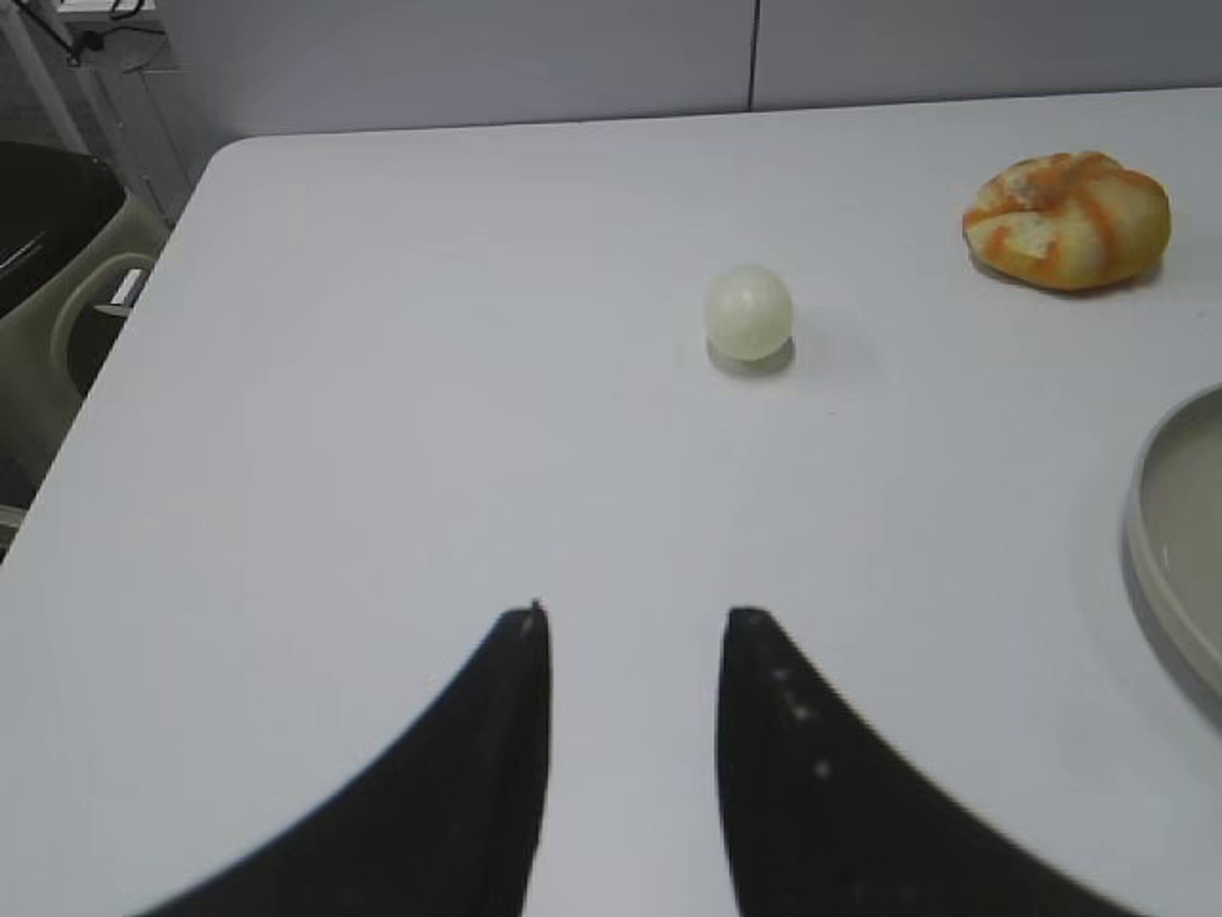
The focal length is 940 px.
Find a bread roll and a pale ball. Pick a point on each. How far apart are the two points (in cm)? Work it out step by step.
Bread roll: pixel (1064, 218), depth: about 48.3 cm
Pale ball: pixel (749, 312), depth: about 44.8 cm
Difference across the image: about 17.3 cm
Depth difference = 48.3 - 44.8 = 3.5 cm
Distance = sqrt(difference across the image^2 + depth difference^2) = sqrt(17.3^2 + 3.5^2) = 17.7 cm
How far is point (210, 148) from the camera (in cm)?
70.1
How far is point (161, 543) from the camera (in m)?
0.427
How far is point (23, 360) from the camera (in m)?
0.814
